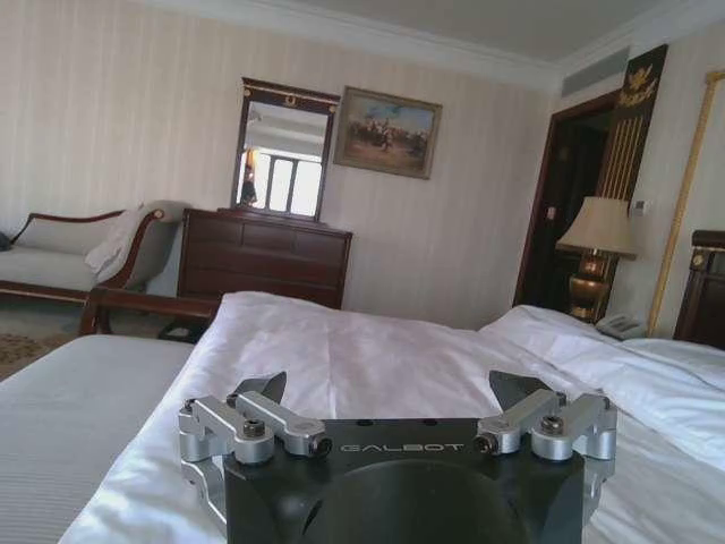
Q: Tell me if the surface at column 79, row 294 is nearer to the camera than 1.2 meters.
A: No
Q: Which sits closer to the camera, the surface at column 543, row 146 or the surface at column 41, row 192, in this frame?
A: surface at column 41, row 192
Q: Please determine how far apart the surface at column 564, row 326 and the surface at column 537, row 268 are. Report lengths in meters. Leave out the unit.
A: 2.36
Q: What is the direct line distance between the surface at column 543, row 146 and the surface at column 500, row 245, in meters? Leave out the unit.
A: 0.91
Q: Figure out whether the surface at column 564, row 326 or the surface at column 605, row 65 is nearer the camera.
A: surface at column 564, row 326
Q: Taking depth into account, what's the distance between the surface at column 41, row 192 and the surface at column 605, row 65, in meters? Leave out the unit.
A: 4.17
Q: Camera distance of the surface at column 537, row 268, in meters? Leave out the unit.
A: 3.78
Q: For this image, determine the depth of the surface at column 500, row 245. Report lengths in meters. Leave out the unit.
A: 3.88
